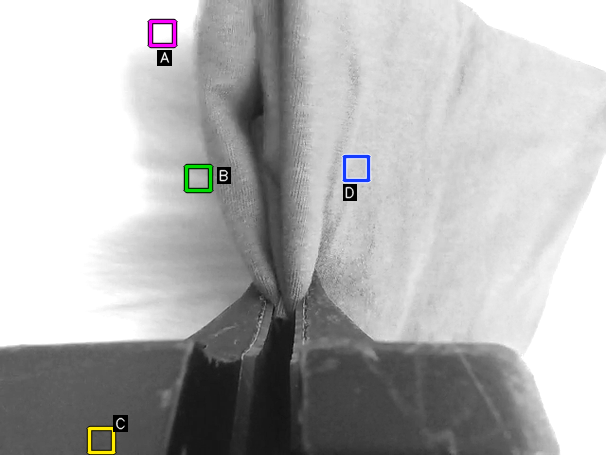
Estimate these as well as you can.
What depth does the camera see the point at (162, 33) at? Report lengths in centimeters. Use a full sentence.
The z-distance from the camera to the point at (162, 33) is 12.4 cm.

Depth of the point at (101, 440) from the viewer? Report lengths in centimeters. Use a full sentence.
The point at (101, 440) lies at roughly 2.9 cm from the camera.

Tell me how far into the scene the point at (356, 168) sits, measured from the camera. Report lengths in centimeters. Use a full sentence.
The distance from the camera to the point at (356, 168) is 16.1 cm.

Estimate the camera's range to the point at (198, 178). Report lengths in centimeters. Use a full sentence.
The z-distance from the camera to the point at (198, 178) is 14.5 cm.

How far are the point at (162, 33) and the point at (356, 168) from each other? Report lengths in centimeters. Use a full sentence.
The point at (356, 168) lies at a distance from the point at (162, 33) of about 8.9 cm.

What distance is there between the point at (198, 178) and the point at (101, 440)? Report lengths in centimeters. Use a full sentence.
The point at (101, 440) lies at a distance from the point at (198, 178) of about 12.4 cm.

